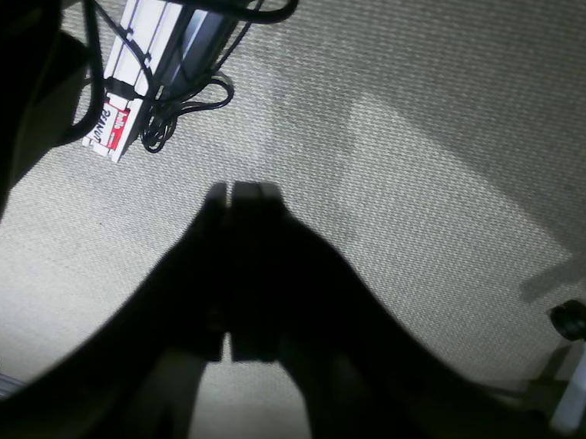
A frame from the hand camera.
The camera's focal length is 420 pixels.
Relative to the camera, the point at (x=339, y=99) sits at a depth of 57 cm.
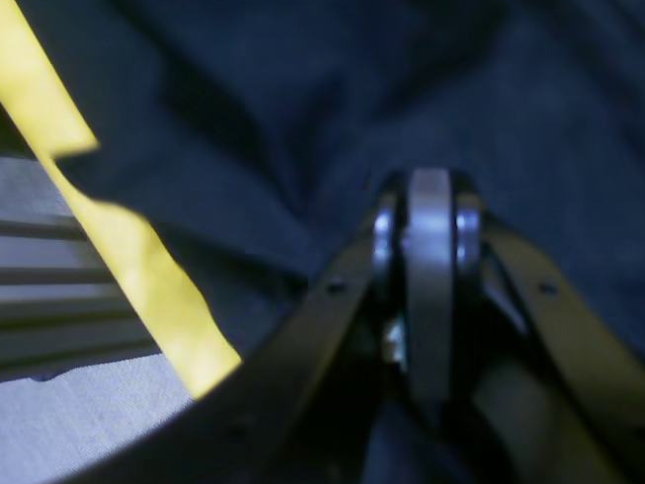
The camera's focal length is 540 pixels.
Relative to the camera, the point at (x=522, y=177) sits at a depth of 18 cm.
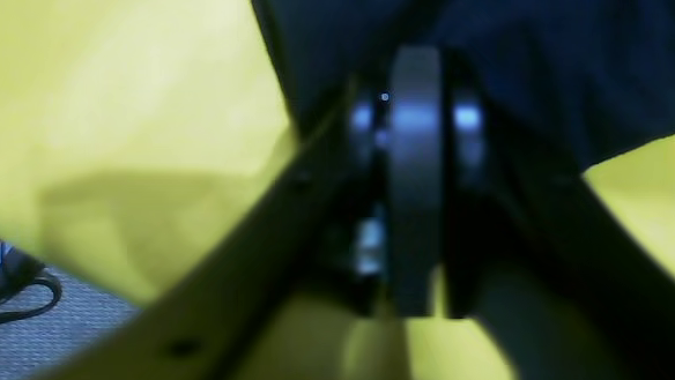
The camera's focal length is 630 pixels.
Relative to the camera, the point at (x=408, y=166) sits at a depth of 9 cm.
